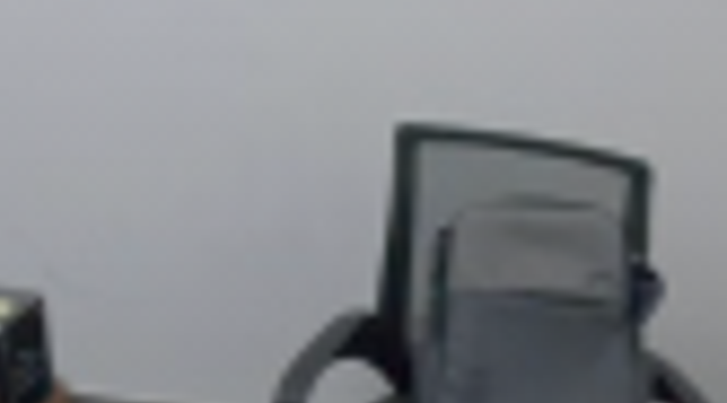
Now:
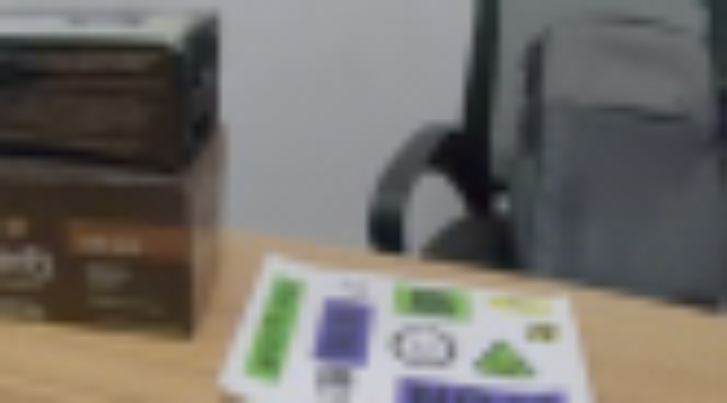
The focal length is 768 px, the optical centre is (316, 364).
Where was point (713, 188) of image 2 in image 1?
[624, 363]
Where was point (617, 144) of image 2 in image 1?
[522, 330]
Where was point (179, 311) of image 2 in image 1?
out of view
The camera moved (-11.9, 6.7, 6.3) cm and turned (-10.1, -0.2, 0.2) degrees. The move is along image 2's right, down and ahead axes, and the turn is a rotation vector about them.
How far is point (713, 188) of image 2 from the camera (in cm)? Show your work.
Match in image 1: (624, 363)
Lens distortion: too large to triangulate
Depth ≈ 94.4 cm
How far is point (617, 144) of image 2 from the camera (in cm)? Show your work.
Match in image 1: (522, 330)
Lens distortion: too large to triangulate
Depth ≈ 95.6 cm
